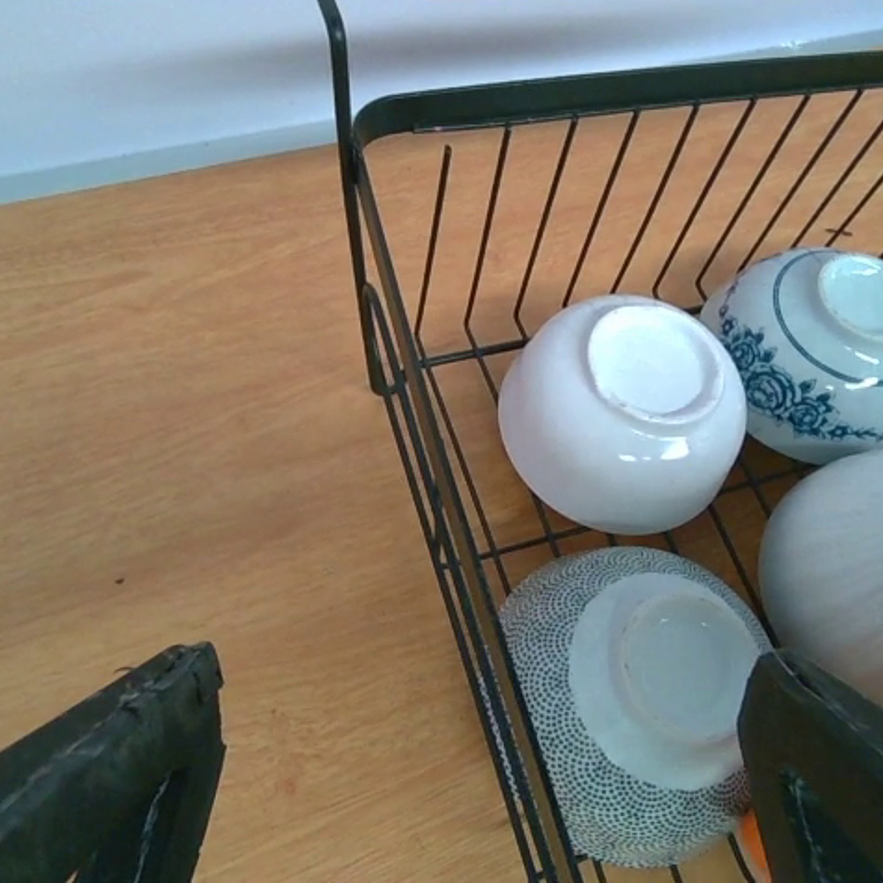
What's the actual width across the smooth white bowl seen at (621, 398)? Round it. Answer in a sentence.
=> Side to side, the width of the smooth white bowl seen at (621, 398) is about 0.10 m.
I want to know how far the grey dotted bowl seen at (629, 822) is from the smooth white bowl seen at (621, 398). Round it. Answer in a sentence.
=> Between the grey dotted bowl seen at (629, 822) and the smooth white bowl seen at (621, 398), the distance is 0.15 m.
